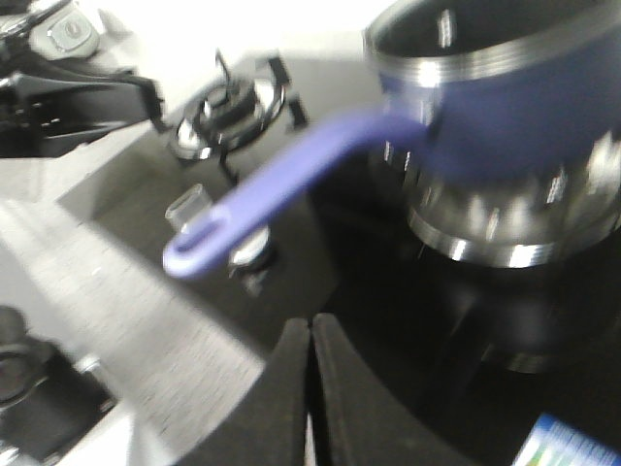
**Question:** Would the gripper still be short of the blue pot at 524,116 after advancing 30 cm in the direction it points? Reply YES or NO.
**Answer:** NO

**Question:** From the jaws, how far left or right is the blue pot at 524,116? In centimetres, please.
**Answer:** 11.8 cm to the right

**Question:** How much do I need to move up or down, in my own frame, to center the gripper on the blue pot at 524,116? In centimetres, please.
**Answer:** 3.3 cm up

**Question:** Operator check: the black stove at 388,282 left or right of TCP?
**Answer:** right

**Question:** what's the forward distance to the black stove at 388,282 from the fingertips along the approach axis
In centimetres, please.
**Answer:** 23.0 cm

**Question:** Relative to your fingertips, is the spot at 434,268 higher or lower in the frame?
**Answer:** higher

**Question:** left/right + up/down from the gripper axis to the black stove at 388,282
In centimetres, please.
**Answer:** 6.1 cm to the right, 10.2 cm down

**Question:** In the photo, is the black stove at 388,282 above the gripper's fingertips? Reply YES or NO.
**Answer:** YES

